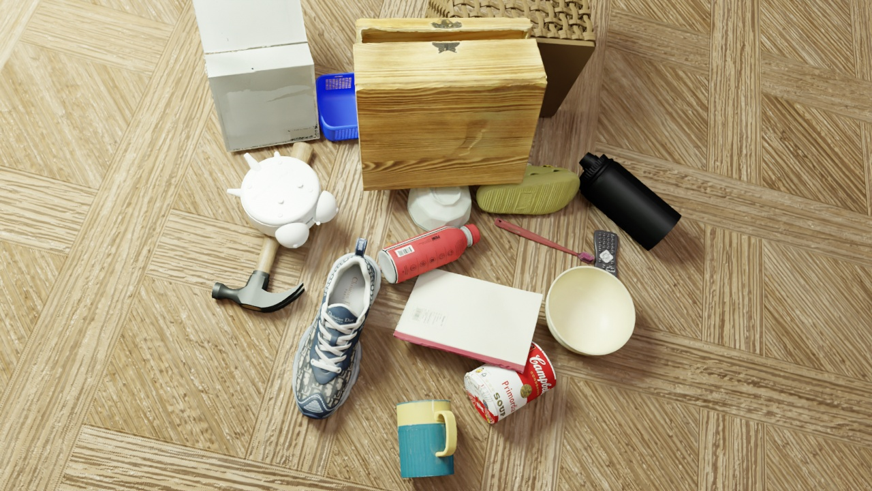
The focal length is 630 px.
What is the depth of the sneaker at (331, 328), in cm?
93.6
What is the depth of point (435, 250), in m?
1.016
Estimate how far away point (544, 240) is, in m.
1.111
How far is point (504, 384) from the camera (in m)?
0.936
